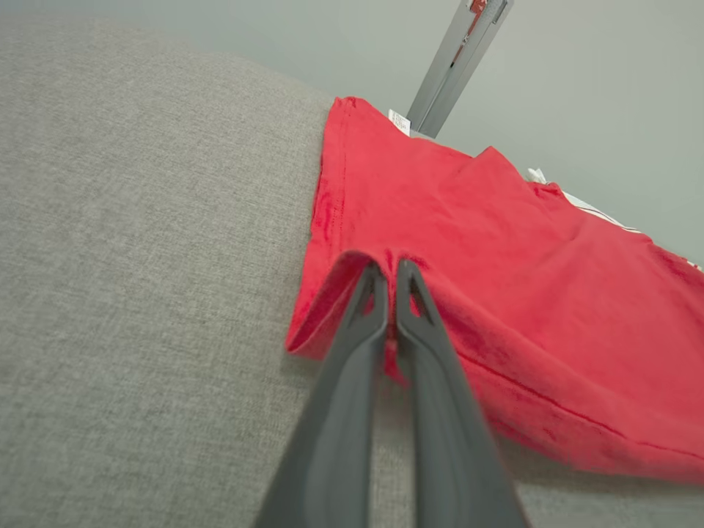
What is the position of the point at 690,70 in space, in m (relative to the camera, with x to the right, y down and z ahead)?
(0.591, -0.339, 0.548)

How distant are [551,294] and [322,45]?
57.0 centimetres

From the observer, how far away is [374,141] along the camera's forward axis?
29.2 centimetres

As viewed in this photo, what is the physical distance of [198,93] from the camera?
0.26 meters

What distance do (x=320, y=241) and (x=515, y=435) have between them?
0.13 meters

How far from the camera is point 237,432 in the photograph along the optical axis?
129 mm

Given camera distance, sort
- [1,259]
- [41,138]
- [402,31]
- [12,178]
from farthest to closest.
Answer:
[402,31]
[41,138]
[12,178]
[1,259]

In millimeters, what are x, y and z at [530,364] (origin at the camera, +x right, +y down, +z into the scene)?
(69, 39, 135)

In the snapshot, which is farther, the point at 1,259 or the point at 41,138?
the point at 41,138

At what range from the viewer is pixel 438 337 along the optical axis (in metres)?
0.08

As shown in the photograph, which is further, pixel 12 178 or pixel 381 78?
pixel 381 78

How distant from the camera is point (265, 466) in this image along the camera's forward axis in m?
0.12

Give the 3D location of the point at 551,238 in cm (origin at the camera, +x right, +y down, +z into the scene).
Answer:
(16.7, -2.1, 28.7)

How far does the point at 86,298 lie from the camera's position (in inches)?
5.51

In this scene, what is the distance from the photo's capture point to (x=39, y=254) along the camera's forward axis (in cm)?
14.5

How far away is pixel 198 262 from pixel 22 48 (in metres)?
0.22

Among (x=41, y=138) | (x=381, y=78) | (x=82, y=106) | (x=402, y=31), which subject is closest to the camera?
(x=41, y=138)

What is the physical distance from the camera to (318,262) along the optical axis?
17.9 cm

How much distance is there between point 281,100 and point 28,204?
19.4cm

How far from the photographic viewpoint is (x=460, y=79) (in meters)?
0.61

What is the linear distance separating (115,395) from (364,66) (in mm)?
636

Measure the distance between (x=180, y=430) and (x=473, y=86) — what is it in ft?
2.22
